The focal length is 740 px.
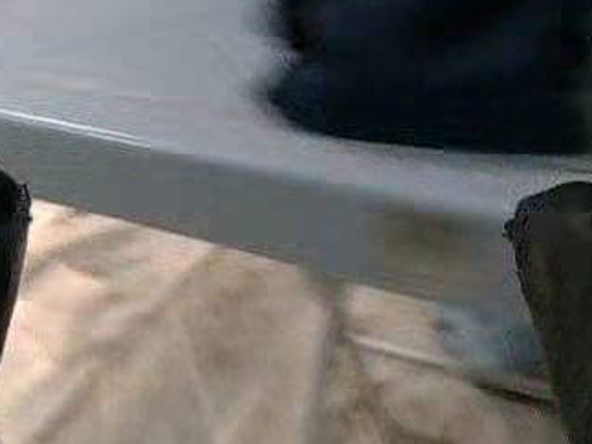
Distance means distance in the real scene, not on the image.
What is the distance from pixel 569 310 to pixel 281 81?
0.20m

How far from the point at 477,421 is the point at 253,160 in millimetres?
906

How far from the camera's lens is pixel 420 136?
10.43 inches

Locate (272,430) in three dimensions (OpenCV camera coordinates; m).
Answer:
(-0.037, 0.290, 1.069)

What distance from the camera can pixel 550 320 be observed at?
98 millimetres

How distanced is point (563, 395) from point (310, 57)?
0.20m

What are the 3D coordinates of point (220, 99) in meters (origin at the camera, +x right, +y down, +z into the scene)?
(-0.028, -0.045, 0.275)

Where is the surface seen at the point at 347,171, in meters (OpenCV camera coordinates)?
(0.016, -0.017, 0.254)

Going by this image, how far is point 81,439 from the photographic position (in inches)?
41.95

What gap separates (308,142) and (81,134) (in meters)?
0.09

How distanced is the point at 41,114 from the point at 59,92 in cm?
1.2

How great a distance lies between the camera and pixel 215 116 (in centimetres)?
26.6

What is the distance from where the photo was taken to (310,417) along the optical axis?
0.95 metres

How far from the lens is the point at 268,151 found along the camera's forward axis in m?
0.27

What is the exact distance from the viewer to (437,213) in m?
0.24

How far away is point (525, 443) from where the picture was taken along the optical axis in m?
1.05

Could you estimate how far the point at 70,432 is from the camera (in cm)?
107.5
